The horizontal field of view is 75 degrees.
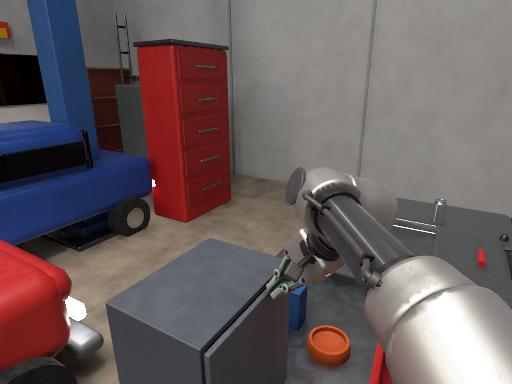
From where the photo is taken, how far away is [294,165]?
536.3 cm

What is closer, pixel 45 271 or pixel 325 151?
pixel 45 271

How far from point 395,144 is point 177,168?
2.88 meters

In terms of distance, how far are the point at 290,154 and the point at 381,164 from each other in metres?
1.40

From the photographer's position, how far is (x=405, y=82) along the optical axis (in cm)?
422.9

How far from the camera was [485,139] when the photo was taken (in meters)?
3.96

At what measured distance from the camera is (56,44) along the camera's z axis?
3.06m

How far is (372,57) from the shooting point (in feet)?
14.25

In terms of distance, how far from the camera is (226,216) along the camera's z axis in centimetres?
415.7

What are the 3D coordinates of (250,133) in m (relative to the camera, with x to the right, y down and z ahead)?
(-0.093, -0.985, 5.621)

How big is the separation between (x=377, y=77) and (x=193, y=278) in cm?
442.0

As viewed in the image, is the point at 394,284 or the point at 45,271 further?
the point at 45,271

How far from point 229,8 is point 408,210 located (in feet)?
14.99

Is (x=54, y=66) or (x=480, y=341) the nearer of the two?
(x=480, y=341)

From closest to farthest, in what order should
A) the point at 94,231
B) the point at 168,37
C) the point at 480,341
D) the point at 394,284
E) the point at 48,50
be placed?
1. the point at 480,341
2. the point at 394,284
3. the point at 48,50
4. the point at 94,231
5. the point at 168,37

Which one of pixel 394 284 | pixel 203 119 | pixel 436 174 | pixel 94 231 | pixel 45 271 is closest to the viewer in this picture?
pixel 394 284

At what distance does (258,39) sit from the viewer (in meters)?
5.08

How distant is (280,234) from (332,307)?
256.3 cm

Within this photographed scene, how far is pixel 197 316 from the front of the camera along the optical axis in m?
0.56

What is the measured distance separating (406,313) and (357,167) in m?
4.83

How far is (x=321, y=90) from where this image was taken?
480.5cm

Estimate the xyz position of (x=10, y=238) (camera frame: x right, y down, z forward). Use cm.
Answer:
(-198.5, 37.6, 270.0)

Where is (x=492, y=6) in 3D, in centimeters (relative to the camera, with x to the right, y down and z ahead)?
(255.1, -200.1, 360.3)
